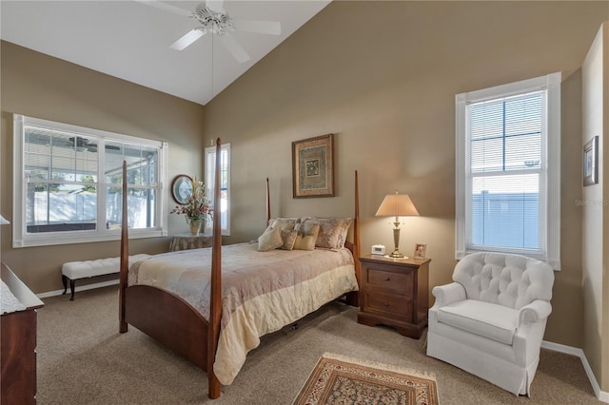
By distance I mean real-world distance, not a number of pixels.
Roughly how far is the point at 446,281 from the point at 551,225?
1122 millimetres

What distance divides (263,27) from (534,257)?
3.48 m

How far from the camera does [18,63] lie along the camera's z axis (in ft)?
12.7

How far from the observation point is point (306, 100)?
4.48 meters

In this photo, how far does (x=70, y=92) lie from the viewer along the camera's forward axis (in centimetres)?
430

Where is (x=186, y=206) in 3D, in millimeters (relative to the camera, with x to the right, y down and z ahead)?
(-2176, 79, 5359)

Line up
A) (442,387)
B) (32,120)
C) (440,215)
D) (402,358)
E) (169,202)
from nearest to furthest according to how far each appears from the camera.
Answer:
(442,387) < (402,358) < (440,215) < (32,120) < (169,202)

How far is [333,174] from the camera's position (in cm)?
418

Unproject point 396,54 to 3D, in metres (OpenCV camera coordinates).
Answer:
(1.15, -1.85, 3.61)

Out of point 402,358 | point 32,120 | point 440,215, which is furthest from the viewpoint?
point 32,120

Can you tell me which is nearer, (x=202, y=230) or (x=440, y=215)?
(x=440, y=215)

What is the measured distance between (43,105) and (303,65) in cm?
376

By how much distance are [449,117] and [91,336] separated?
4393mm

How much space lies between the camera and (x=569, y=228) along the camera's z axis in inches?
103

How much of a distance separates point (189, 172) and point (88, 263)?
240 centimetres

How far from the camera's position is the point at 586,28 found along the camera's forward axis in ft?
8.29

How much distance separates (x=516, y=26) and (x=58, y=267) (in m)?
6.40

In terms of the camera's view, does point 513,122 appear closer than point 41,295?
Yes

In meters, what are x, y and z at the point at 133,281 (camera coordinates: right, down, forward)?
(-1.67, 0.78, 2.83)

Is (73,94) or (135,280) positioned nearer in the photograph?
(135,280)

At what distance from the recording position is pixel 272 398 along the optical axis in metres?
1.98

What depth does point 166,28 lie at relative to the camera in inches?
157

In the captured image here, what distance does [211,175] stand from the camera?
19.7 feet
